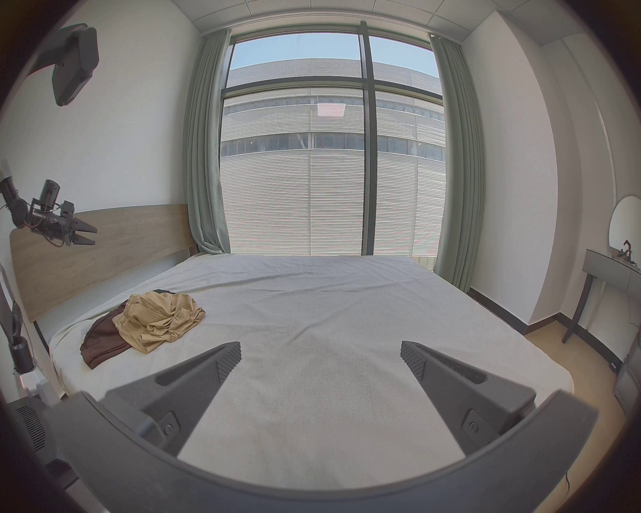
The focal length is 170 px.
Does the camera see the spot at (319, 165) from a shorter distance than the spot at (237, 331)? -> no
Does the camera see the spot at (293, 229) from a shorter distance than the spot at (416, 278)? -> no
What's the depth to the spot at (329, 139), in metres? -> 1.38
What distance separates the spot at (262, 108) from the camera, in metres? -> 1.27
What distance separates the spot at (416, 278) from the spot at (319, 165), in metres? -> 1.21
